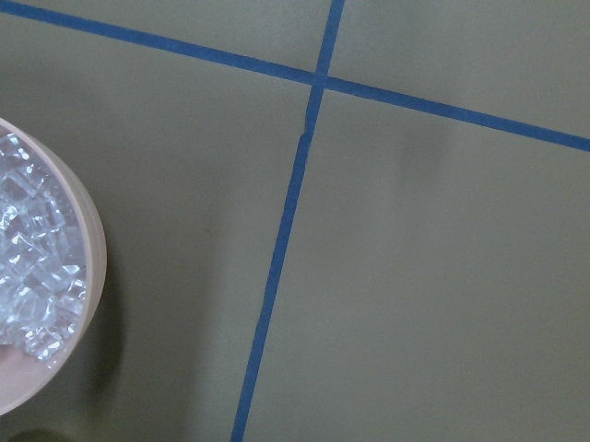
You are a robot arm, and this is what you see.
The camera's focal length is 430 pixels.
Operator: Give an estimate of the distance between the point at <123, 52> and the point at <221, 78>. Use mm. Roughly is fine. Leave out the unit.
Robot: 80
Operator: What's the distance from my viewpoint to the point at <502, 250>? Use mm. Roughly is fine. Leave out the unit.
Robot: 358
Operator: Based on this photo, what's the distance between the point at <502, 250> and the point at <180, 371>? Use mm. Roughly is fine. Leave out the unit.
Robot: 289
Operator: how far is it the point at <285, 271> to the point at <369, 145>
Use mm. Roughly is fine. Leave out the unit.
Robot: 125
Operator: I'd like the distance from the camera to the point at <369, 145>. Use mm. Roughly is fine. Leave out the unit.
Robot: 349
